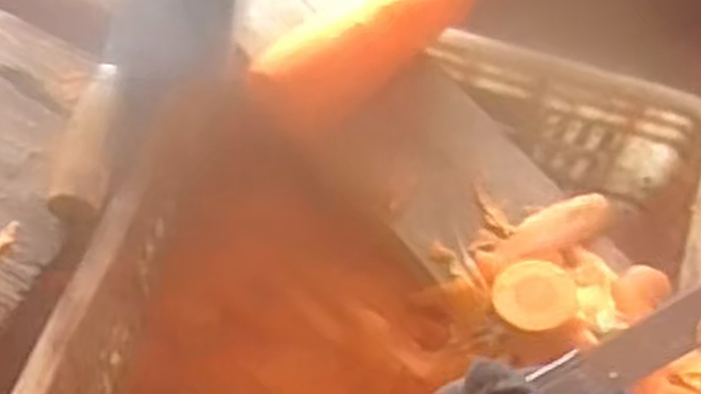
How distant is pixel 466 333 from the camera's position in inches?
21.68

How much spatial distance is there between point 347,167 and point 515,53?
0.560 ft

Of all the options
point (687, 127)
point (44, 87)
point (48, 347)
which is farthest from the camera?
point (687, 127)

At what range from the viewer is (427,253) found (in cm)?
56.9

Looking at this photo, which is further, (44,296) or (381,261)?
(381,261)

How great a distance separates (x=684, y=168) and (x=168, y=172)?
34.8cm

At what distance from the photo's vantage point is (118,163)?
587 millimetres

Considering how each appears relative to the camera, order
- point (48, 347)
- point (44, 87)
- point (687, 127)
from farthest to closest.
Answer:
1. point (687, 127)
2. point (44, 87)
3. point (48, 347)

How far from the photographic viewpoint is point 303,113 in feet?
1.884

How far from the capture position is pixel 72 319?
0.548m

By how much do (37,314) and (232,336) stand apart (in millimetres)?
139

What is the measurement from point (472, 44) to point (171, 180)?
225 millimetres

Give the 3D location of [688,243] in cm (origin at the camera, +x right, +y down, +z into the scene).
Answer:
(21.0, 2.9, 63.2)

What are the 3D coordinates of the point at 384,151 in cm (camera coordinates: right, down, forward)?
(2.0, -2.7, 58.7)

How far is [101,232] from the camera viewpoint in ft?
1.857

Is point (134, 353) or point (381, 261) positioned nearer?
point (134, 353)

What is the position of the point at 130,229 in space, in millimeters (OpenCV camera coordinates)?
(-131, 19, 591)

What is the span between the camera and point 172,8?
2.100ft

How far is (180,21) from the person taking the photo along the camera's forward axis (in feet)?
2.085

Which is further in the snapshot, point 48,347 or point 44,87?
point 44,87

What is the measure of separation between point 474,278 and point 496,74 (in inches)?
7.64

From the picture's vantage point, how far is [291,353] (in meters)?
0.657

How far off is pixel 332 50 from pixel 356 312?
20.5 centimetres
